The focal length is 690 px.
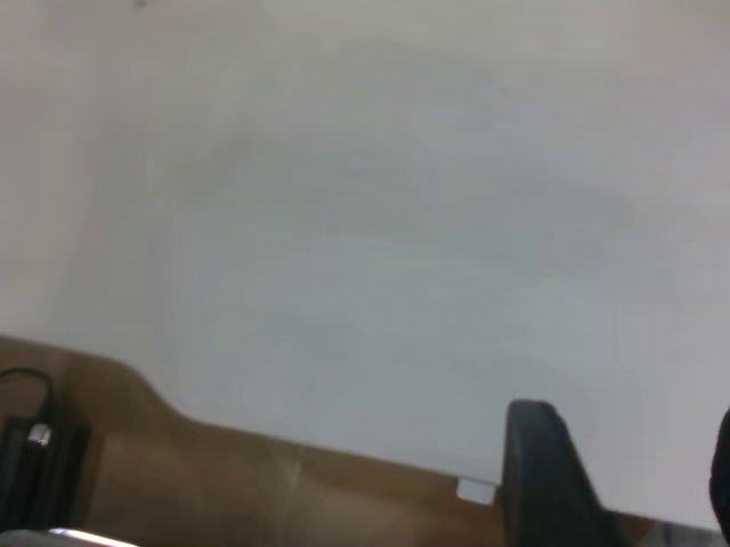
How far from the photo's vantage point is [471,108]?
45.7 cm

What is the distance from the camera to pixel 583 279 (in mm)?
421

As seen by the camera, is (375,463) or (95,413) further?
(95,413)

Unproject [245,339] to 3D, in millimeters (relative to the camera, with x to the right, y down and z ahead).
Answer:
(-68, 36, 416)

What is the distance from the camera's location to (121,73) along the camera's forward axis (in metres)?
0.473

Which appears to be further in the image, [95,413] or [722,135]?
[95,413]

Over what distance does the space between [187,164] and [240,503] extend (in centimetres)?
88.3

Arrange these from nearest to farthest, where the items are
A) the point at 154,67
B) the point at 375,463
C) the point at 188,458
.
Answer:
1. the point at 375,463
2. the point at 154,67
3. the point at 188,458

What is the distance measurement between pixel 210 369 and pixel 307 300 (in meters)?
0.070

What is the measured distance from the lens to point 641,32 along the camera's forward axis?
470mm

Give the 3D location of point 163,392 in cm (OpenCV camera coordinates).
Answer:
(-11.4, 6.6, 40.8)

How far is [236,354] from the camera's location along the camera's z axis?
1.356ft

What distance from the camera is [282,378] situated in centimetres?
40.8

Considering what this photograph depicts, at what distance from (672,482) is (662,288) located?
0.112 meters

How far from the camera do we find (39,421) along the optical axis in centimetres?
125.3

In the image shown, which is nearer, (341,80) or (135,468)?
(341,80)

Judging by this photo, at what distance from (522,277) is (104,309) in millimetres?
255

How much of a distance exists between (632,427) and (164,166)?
326 mm

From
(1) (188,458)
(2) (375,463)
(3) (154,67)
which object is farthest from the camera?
(1) (188,458)

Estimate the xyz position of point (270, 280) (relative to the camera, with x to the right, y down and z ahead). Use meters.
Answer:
(-0.054, 0.001, 0.426)

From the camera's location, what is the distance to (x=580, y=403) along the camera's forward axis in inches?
15.76

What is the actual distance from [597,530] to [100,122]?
1.466 ft

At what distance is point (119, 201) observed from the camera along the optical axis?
445 mm
